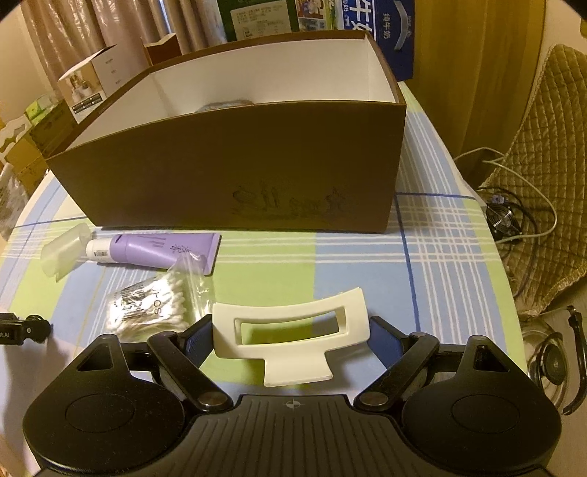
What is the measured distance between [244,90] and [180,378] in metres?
0.405

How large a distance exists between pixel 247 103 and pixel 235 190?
0.752 feet

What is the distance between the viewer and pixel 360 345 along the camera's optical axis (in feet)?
0.563

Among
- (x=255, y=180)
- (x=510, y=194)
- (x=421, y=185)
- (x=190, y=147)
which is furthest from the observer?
(x=510, y=194)

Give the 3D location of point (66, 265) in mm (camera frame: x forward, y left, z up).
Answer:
(255, 282, -15)

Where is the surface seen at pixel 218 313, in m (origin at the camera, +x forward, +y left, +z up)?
(0.127, 0.036, -0.029)

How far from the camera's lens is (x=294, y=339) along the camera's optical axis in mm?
165

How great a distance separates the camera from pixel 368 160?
0.163 meters

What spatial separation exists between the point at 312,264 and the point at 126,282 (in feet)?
0.595

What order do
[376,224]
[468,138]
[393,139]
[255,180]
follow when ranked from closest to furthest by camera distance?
[393,139], [255,180], [376,224], [468,138]

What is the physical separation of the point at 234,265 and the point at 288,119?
0.422 feet

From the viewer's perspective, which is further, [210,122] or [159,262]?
[159,262]

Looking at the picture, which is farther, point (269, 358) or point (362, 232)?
point (362, 232)

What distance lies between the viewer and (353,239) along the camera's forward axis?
226mm

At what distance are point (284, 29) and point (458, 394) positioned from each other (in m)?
0.506

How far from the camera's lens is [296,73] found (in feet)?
1.073

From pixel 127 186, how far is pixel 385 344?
0.241 m

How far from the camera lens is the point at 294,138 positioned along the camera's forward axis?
15.8cm

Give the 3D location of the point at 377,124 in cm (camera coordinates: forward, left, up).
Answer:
(14.0, -4.9, 7.4)

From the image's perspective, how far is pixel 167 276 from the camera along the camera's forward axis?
0.666 ft

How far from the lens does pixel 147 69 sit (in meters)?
0.320

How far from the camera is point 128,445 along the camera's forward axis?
0.118ft

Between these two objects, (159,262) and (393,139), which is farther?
(159,262)
